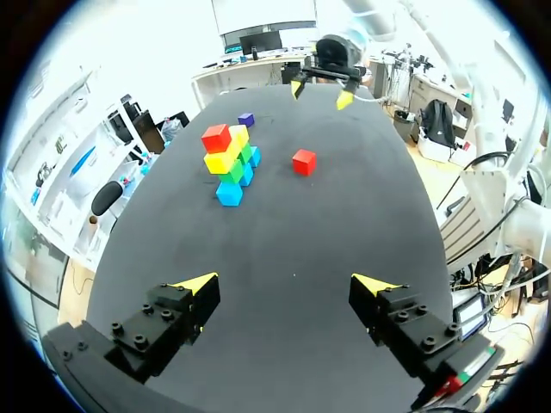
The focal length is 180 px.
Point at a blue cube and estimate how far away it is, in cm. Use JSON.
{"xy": [228, 193], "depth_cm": 27.1}
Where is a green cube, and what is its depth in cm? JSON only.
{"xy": [234, 175], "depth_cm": 26.9}
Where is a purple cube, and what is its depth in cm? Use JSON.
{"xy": [245, 120], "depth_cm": 43.0}
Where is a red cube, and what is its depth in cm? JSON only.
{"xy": [305, 158], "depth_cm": 29.8}
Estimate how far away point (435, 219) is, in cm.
23.0
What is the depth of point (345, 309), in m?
0.183
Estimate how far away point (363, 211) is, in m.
0.259
